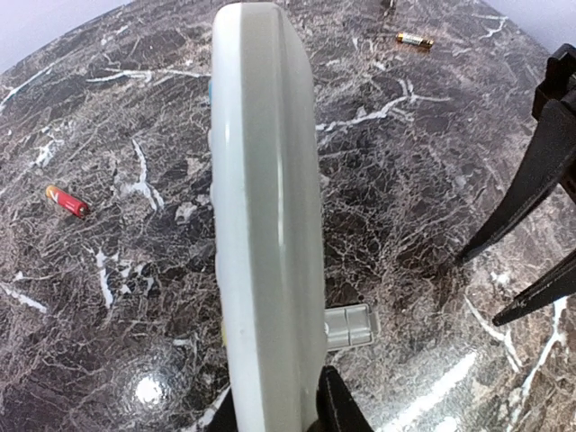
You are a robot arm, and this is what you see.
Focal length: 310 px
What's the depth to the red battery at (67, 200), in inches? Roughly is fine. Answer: The camera is separated from the red battery at (67, 200) by 7 inches.
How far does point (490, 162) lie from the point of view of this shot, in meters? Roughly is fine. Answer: Seen from the camera, point (490, 162) lies at a depth of 0.22 meters.
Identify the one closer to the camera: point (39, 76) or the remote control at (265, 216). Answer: In the comparison between point (39, 76) and the remote control at (265, 216), the closer to the camera is the remote control at (265, 216).
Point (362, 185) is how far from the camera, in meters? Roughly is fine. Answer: From the viewpoint of this photo, point (362, 185) is 0.20 meters away.
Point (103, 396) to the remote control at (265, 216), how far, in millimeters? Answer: The vector from point (103, 396) to the remote control at (265, 216) has a length of 175 millimeters.
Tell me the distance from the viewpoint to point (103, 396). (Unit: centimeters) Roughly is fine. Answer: Seen from the camera, point (103, 396) lies at a depth of 14 centimeters.
